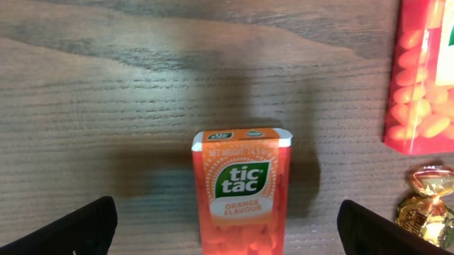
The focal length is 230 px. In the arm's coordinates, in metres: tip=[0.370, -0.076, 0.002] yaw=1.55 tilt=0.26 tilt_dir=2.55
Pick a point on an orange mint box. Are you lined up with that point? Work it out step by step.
Orange mint box: at (240, 156)
Where the gripper would land: (222, 213)
Offset right in the image ~ 0.006 m
Offset up in the image ~ 0.027 m
Image right, in the arm's axes = (cos(yaw), sin(yaw)) = (cos(1.55), sin(1.55)) = (0.021, 1.000)
Image up, in the arm's axes = (-sin(yaw), cos(yaw)) = (-1.000, 0.021)
Move = offset right * image right + offset up * image up = 0.006 * (0.021, 1.000) + 0.027 * (-1.000, 0.021) = (-0.027, 0.007) m
Goal = tip + move = (0.370, -0.076) + (-0.027, 0.007) = (0.343, -0.069) m
Distance to move = sqrt((-0.027)**2 + 0.007**2) = 0.028 m
Lined up (within 0.02 m)? 0.028 >= 0.02, so no
